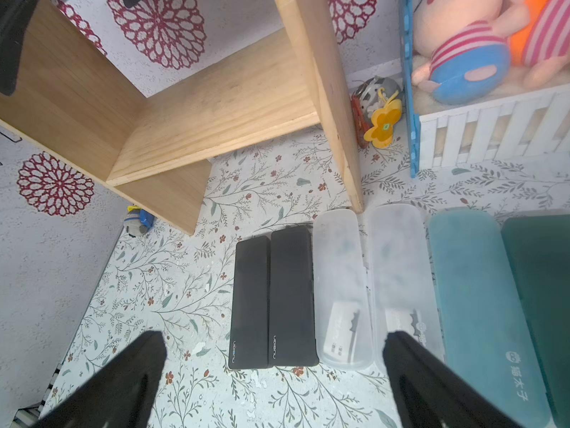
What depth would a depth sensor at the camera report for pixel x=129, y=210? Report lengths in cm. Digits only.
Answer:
64.0
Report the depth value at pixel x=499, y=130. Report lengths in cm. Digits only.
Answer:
32.0
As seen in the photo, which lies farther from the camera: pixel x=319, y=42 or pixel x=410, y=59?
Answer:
pixel x=410, y=59
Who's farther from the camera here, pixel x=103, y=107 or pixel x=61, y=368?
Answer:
pixel x=61, y=368
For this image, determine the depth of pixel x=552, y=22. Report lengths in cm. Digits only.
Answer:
28.6
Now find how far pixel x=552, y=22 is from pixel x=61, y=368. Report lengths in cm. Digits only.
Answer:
103.4
